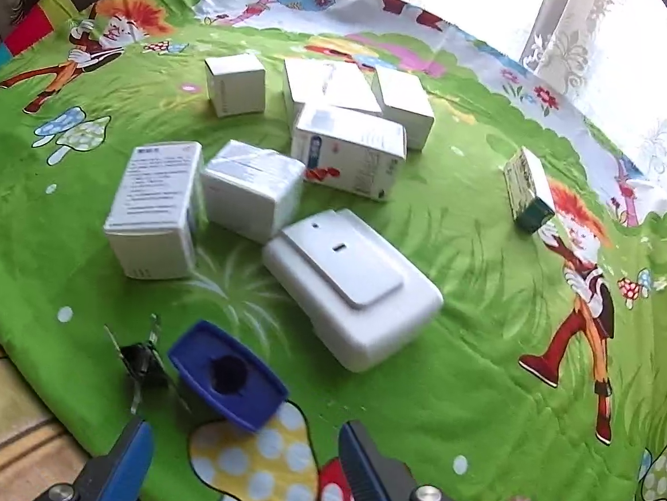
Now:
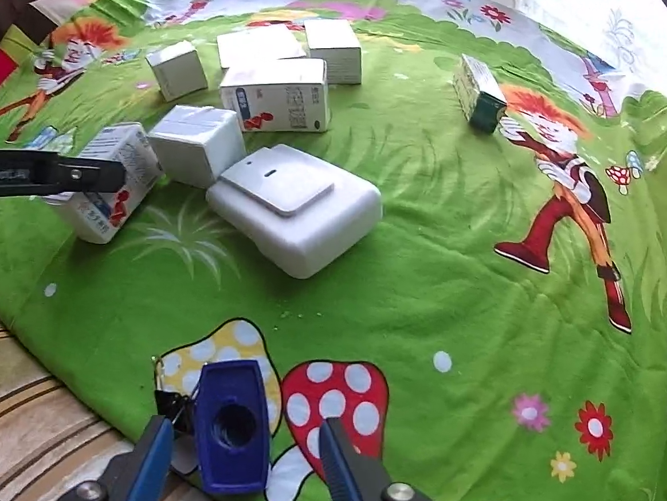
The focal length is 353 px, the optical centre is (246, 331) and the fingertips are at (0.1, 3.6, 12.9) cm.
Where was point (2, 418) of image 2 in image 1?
out of view
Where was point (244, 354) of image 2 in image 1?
[287, 438]
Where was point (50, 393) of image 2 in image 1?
[51, 444]
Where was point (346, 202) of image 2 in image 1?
[413, 304]
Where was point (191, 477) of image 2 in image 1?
out of view
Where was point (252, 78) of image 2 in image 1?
[332, 130]
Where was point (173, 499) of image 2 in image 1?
out of view
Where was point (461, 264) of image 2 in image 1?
[491, 374]
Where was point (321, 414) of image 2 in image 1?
out of view
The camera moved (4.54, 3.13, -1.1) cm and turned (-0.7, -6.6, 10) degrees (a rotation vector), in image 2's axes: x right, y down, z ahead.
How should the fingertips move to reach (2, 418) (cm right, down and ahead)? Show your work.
In image 1: out of view, so can't triangulate
Depth ≈ 14.6 cm
Right of the camera ≈ -12.6 cm
Down from the camera ≈ 4.5 cm
Offset = (right, down, depth) − fingertips = (-12.6, 4.5, 14.6) − (0.1, 3.6, 12.9) = (-12.7, 0.9, 1.7) cm
Would the fingertips close on that exact spot? no
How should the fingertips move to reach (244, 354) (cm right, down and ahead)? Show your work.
In image 1: (287, 438)
Lens distortion: small
With the camera's turn undone = (287, 438) rotated by (0.7, 6.6, -10) degrees = (347, 423)
Shift in x = 347 − 244 = 103 px
Pixels from centre = 347 − 246 = 101 px
Depth = (focal length × move right − pixels from centre × move ahead) / shift = (353 × 4.54 − 101 × (-1.1)) / 103 = (1602.62 − (-111.1)) / 103 = 1713.72 / 103 = 16.6 cm
Right of the camera = (x − centre x) × depth / focal length = (244 − 246) × 16.6 / 353 = -0.1 cm
Down from the camera = (y − centre y) × depth / focal length = (354 − 331) × 16.6 / 353 = 1.1 cm
Offset = (right, down, depth) − fingertips = (-0.1, 1.1, 16.6) − (0.1, 3.6, 12.9) = (-0.2, -2.5, 3.7) cm
Would the fingertips close on that exact spot? no
